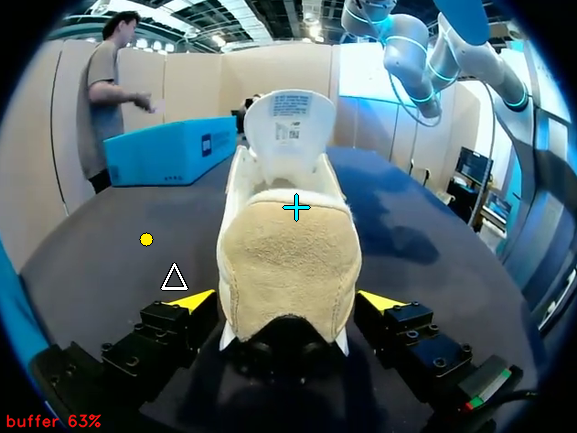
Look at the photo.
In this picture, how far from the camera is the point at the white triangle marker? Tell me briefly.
Approximately 17.0 cm.
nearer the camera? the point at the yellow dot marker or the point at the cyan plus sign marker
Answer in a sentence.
It's the point at the cyan plus sign marker.
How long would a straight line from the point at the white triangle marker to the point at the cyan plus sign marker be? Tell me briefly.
Looks like 17.7 cm.
